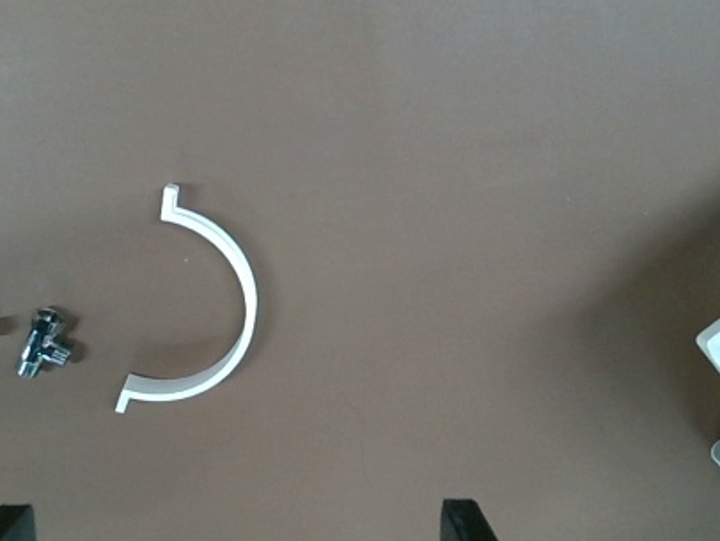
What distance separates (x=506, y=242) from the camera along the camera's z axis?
56.4cm

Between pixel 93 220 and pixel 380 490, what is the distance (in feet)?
1.115

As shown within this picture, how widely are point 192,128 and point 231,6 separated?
9.5 cm

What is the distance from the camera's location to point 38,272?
1.749ft

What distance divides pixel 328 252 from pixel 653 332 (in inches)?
10.98

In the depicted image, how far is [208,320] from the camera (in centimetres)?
55.9

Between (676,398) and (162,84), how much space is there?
499 mm

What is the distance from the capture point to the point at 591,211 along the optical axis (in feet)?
1.850

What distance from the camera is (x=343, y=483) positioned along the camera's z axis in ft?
2.007

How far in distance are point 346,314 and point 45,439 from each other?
28.4 centimetres

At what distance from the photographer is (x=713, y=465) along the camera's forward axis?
0.638 meters

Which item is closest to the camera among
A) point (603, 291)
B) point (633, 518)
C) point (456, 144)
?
point (456, 144)

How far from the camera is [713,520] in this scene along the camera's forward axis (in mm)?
654

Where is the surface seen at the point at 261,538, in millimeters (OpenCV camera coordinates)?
(-90, 243, 620)

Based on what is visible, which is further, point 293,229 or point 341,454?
point 341,454

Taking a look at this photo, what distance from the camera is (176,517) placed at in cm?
60.6

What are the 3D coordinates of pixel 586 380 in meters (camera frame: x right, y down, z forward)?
(0.189, 0.093, 0.605)

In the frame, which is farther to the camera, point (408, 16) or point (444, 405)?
point (444, 405)

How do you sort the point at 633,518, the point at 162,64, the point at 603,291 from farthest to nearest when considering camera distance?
the point at 633,518 → the point at 603,291 → the point at 162,64

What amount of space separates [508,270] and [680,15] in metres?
0.226

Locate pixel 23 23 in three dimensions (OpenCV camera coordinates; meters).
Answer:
(-0.249, -0.184, 0.482)

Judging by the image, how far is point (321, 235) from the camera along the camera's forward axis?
0.548 metres

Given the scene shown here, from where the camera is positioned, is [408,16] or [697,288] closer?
[408,16]
